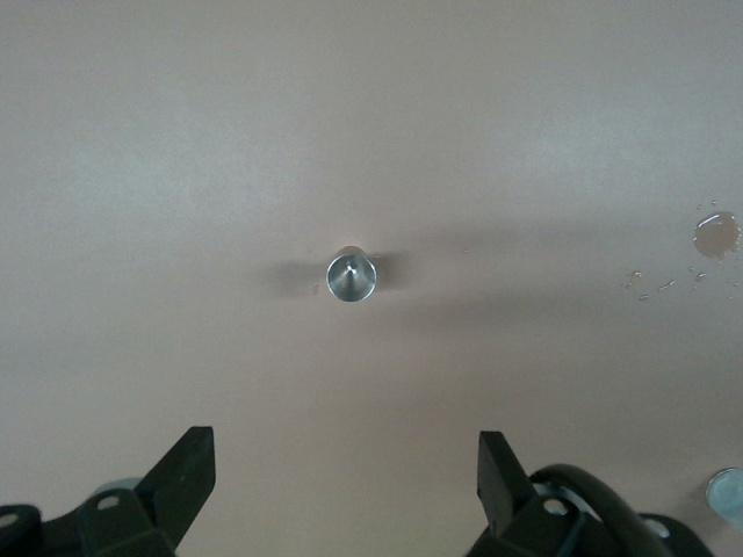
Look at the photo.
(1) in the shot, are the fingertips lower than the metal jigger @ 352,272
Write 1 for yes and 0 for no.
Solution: 1
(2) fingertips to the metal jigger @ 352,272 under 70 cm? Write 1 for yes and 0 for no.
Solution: 1
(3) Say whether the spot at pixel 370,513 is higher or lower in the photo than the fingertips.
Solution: lower
